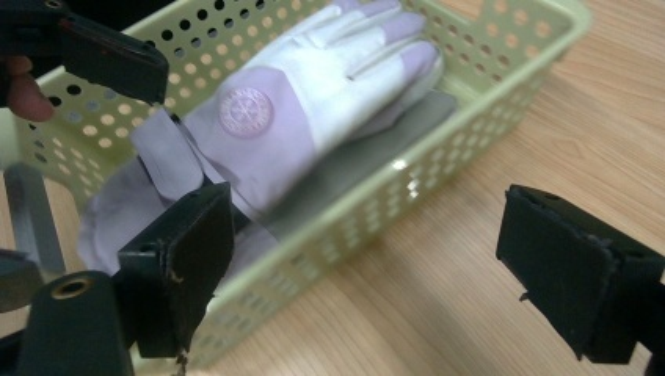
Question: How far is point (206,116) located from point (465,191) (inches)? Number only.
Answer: 6.7

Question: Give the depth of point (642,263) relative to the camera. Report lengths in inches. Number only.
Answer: 2.3

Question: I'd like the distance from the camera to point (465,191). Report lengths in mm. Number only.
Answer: 223

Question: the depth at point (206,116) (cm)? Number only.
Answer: 20.4

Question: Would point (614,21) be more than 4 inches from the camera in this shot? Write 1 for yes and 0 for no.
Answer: 1

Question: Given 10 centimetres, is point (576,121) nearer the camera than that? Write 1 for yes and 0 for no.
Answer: 0

